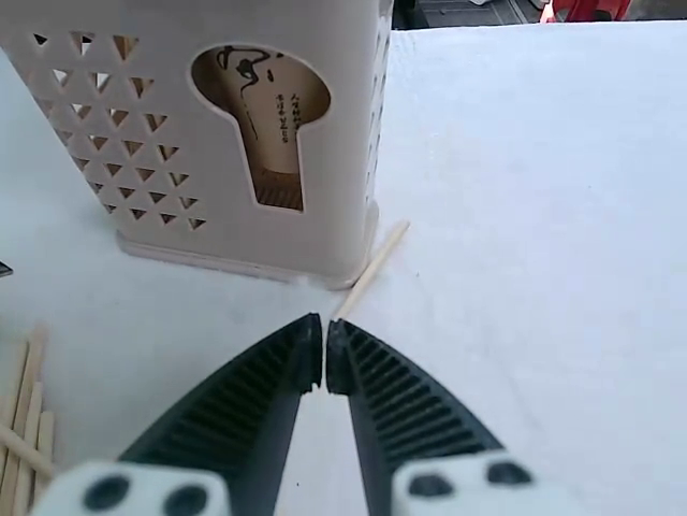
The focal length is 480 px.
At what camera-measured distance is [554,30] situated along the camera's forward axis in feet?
1.35

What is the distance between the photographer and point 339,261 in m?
0.24

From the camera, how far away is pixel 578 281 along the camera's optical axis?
0.26 metres

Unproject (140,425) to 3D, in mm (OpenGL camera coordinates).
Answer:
(-94, -73, -214)

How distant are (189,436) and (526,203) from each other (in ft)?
0.84

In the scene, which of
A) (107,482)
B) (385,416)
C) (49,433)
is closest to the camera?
(107,482)

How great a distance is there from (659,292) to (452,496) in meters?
0.24

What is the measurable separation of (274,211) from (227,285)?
0.07m

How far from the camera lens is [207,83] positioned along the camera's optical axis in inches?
6.53

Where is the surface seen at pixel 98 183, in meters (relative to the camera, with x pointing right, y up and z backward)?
(-0.117, 0.034, -0.223)

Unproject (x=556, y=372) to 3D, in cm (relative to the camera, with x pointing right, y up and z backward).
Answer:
(9.6, -5.4, -23.0)

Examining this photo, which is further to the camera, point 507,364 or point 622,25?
point 622,25

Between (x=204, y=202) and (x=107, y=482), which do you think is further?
(x=204, y=202)

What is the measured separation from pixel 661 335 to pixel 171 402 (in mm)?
238

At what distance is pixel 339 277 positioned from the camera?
250mm

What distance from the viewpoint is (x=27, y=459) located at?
204mm

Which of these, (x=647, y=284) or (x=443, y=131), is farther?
(x=443, y=131)

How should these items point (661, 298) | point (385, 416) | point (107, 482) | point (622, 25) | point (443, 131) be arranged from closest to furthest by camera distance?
point (107, 482), point (385, 416), point (661, 298), point (443, 131), point (622, 25)

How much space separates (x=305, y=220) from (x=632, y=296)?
0.18 m

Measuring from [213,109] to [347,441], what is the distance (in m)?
0.14

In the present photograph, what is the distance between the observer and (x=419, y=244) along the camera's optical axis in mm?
275

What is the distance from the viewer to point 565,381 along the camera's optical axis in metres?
0.23

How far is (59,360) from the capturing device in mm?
232
